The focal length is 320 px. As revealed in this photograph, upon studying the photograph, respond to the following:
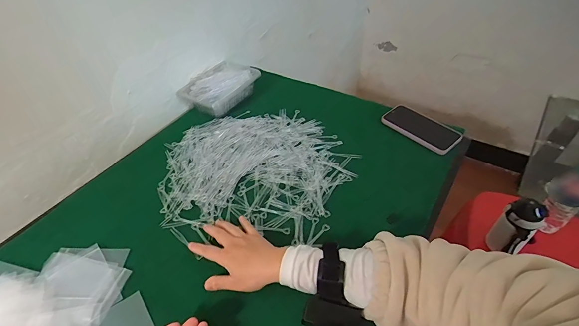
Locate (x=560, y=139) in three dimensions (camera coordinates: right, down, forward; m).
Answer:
(1.079, -0.092, 1.265)

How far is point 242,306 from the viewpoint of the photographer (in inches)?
17.91

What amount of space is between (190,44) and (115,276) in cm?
54.8

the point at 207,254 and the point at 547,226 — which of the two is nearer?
the point at 207,254

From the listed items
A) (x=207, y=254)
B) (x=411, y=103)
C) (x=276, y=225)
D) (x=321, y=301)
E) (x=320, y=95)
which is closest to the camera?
(x=321, y=301)

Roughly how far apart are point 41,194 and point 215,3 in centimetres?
56.2

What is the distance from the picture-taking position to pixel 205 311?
0.457 m

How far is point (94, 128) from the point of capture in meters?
0.632

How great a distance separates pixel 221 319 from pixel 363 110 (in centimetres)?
52.0

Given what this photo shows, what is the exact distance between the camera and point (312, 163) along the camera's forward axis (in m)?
0.630

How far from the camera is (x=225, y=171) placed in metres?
0.626

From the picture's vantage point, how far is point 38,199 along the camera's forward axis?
1.926 feet

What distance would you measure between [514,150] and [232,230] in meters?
1.506

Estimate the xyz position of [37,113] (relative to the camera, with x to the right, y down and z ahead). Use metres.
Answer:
(-0.461, -0.090, 0.580)

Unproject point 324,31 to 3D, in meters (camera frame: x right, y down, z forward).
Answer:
(0.135, -0.504, 1.218)

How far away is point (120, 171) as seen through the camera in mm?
824

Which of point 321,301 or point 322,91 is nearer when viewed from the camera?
point 321,301

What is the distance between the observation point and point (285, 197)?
1.912 ft

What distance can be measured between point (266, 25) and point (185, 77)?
0.307 meters

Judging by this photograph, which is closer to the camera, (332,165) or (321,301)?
(321,301)

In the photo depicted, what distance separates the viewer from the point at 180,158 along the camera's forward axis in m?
0.667

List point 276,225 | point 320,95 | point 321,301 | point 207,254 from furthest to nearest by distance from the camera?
point 320,95, point 276,225, point 207,254, point 321,301

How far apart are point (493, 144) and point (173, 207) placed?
1.488 meters
